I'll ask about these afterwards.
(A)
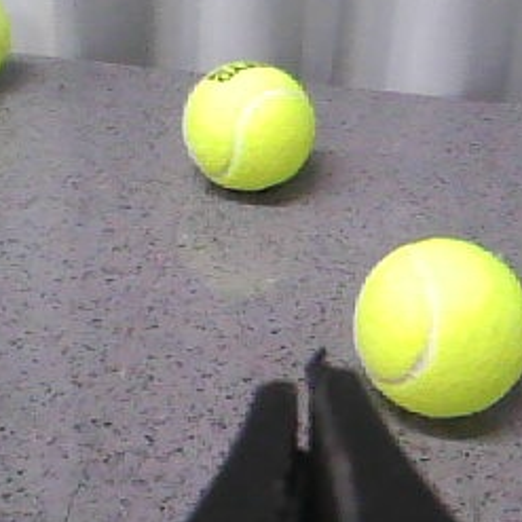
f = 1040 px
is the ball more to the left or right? right
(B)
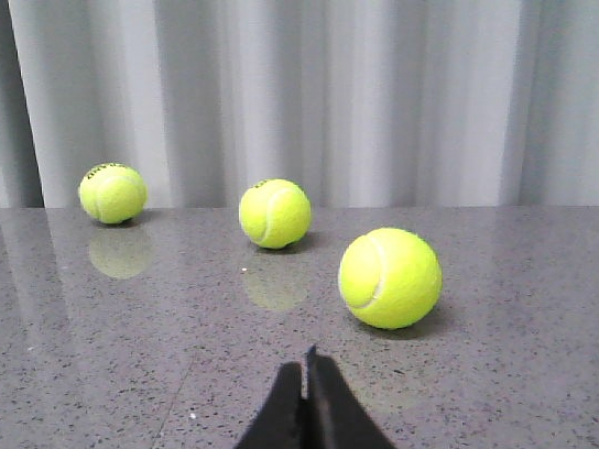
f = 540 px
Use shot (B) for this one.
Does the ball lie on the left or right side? right
